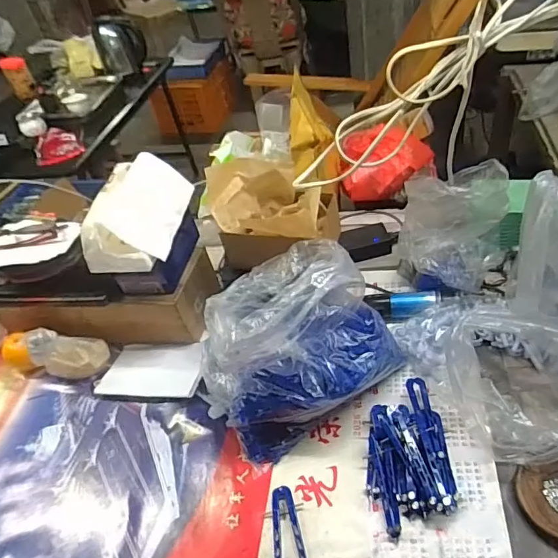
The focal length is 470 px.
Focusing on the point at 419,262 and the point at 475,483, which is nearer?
the point at 475,483

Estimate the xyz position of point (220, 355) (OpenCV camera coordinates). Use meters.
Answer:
(-0.063, 0.089, 0.551)

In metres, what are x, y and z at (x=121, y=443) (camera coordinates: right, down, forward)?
(-0.210, 0.228, 0.670)

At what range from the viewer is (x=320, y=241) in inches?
23.81

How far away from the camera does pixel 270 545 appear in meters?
0.514

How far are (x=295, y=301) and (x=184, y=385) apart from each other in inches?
10.94

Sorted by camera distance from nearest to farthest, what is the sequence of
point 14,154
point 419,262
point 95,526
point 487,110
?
point 95,526 → point 419,262 → point 14,154 → point 487,110

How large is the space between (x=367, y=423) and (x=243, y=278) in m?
0.253

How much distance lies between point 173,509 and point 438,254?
0.499 meters

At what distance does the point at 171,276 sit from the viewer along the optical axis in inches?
28.33

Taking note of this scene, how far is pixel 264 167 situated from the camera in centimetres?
71.5

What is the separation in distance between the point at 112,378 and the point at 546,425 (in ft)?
2.048

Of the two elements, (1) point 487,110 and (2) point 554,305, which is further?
(1) point 487,110

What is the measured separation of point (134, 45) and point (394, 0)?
3.689ft

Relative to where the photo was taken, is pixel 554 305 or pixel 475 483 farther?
pixel 554 305

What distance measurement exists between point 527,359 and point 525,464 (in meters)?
0.163

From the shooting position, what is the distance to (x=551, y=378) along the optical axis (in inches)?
22.78

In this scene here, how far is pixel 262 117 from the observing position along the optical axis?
110.6 cm

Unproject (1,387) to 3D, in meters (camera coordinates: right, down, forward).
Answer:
(-0.414, 0.170, 0.784)

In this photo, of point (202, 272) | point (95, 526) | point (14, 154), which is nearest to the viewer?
point (95, 526)

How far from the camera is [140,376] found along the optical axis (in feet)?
2.450

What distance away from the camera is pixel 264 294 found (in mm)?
621

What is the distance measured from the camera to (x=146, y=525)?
1.869 ft
